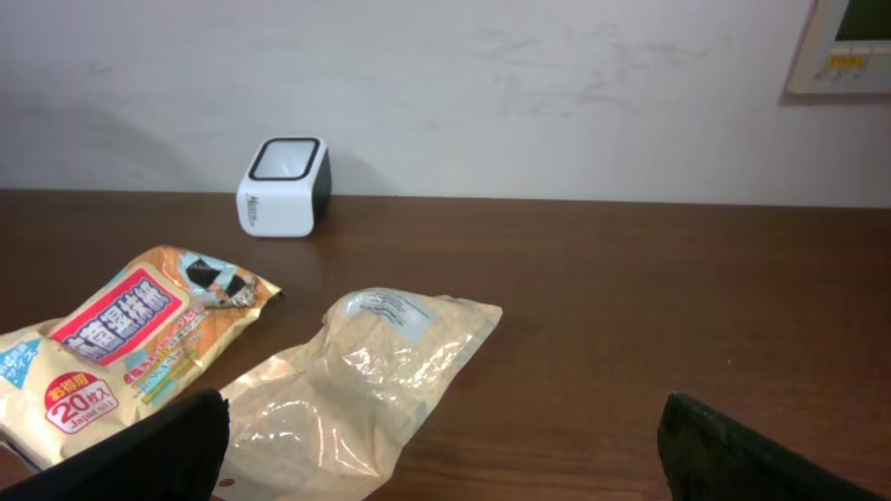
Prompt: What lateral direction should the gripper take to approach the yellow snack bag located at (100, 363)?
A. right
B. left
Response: B

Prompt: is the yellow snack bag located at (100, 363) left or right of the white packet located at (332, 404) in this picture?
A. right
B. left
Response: B

